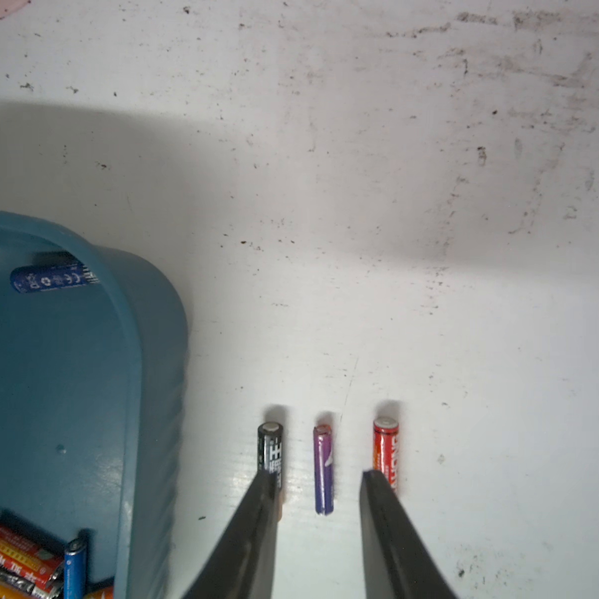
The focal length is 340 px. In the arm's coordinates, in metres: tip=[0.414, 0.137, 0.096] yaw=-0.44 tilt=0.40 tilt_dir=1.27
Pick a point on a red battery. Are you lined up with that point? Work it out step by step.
Red battery: pixel (384, 447)
Going straight down, the gripper lands at: (323, 385)
Offset right in the image ≈ 0.032 m
Offset up in the image ≈ -0.026 m
Image right, in the arm's axes = (cos(yaw), sin(yaw)) = (cos(-0.44), sin(-0.44)) = (0.905, -0.426)
Image up, in the arm's axes = (-sin(yaw), cos(yaw)) = (0.426, 0.905)
Move = offset right × image right + offset up × image up = 0.032 × (0.905, -0.426) + (-0.026) × (0.426, 0.905) = (0.018, -0.037) m
Target = tip + move = (0.414, 0.137) + (0.018, -0.037) = (0.432, 0.100) m
Length of the move = √(0.018² + (-0.037)²) = 0.041 m
Lined up (within 0.02 m)? 0.041 ≥ 0.02, so no
